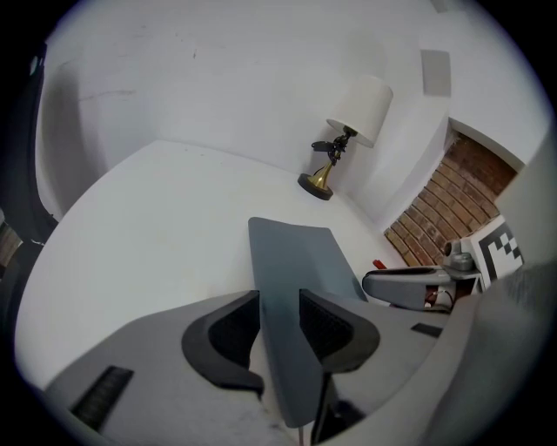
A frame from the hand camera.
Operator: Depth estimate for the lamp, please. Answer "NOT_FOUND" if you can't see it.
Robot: 12.5 inches.
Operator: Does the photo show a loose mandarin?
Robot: No.
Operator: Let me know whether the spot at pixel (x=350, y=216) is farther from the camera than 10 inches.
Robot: Yes.
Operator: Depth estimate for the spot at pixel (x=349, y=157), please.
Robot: 19.6 inches.
